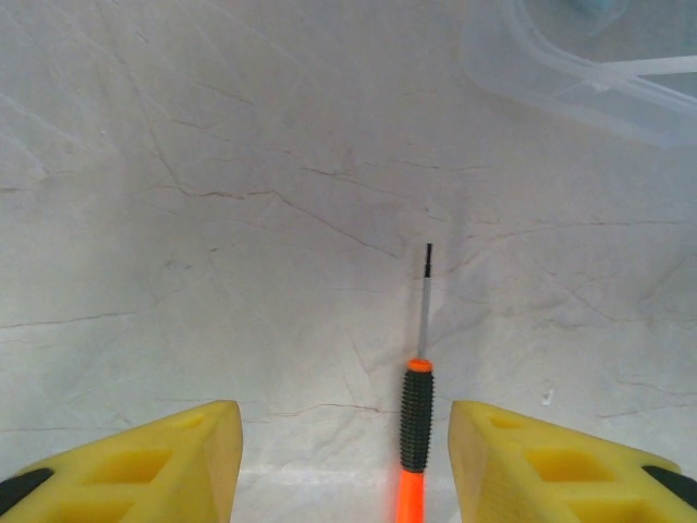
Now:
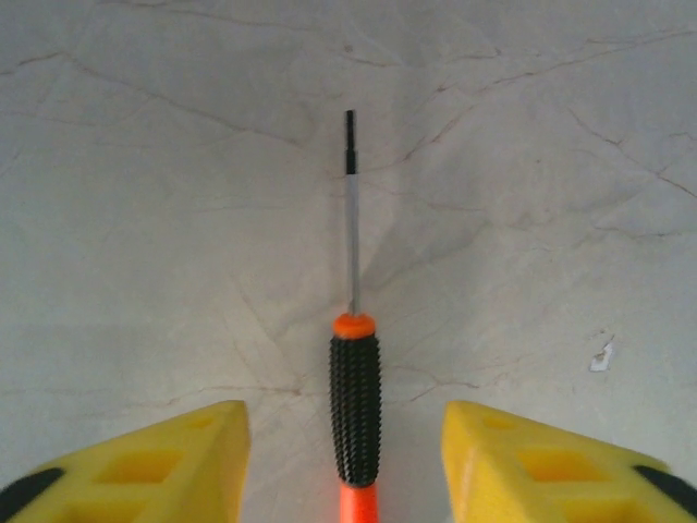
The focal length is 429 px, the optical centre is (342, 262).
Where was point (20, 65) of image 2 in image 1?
[249, 195]
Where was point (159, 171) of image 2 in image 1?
[316, 263]
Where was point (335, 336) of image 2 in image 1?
[409, 371]
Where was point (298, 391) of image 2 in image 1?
[378, 409]
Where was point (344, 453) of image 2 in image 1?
[406, 450]
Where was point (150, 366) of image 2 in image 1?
[288, 387]
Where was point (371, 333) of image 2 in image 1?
[430, 371]
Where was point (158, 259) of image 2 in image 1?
[306, 317]
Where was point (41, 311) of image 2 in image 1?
[226, 344]
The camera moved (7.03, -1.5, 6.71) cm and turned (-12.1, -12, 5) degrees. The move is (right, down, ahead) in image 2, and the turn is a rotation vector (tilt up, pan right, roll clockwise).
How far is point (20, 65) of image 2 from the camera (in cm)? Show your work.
Match in image 1: (249, 195)
Lens distortion: small
Corrected for the turn = (249, 195) rotated by (12.1, 12, -5) degrees = (328, 105)
Disparity in x = 328 - 20 = 308 px
Pixels from centre = 328 - 342 = -14 px
Depth = (focal length * move right - pixels from centre * move ahead) / disparity = (429 * 7.03 - (-14) * 6.71) / 308 = (3015.87 - (-93.94)) / 308 = 3109.81 / 308 = 10.1 cm
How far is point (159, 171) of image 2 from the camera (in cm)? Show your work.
Match in image 1: (316, 263)
Lens distortion: small
Corrected for the turn = (316, 263) rotated by (12.1, 12, -5) degrees = (403, 169)
Disparity in x = 403 - 159 = 244 px
Pixels from centre = 403 - 342 = 61 px
Depth = (focal length * move right - pixels from centre * move ahead) / disparity = (429 * 7.03 - 61 * 6.71) / 244 = (3015.87 - 409.31) / 244 = 2606.56 / 244 = 10.7 cm
